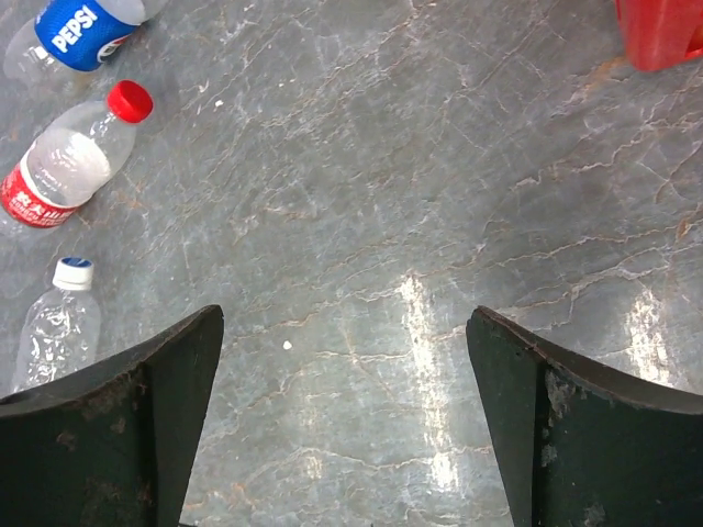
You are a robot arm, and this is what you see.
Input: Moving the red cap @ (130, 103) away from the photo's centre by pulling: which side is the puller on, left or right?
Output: left
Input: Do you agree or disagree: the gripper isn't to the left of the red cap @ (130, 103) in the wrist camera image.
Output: agree
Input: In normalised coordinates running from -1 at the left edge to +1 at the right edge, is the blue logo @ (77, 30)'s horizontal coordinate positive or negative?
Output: negative
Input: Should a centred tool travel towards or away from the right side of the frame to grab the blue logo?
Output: away from
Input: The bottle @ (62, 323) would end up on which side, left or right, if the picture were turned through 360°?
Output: left
